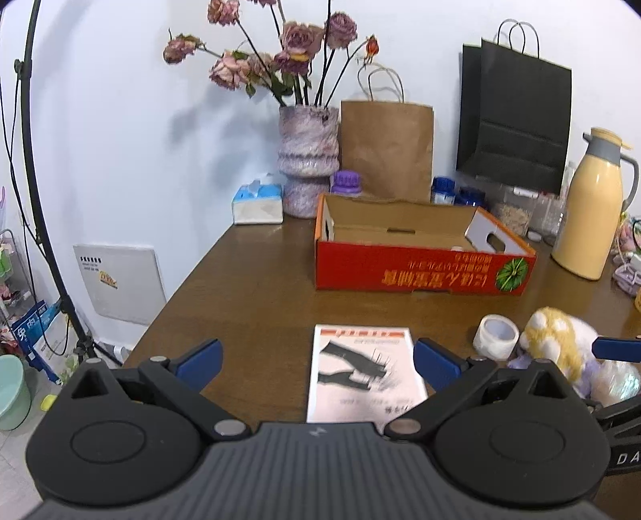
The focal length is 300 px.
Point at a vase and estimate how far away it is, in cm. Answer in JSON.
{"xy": [308, 154], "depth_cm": 55.6}
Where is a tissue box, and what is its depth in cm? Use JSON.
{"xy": [254, 205], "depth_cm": 58.1}
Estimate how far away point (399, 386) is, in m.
0.224
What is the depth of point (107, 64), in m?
0.555
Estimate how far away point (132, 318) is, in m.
0.979
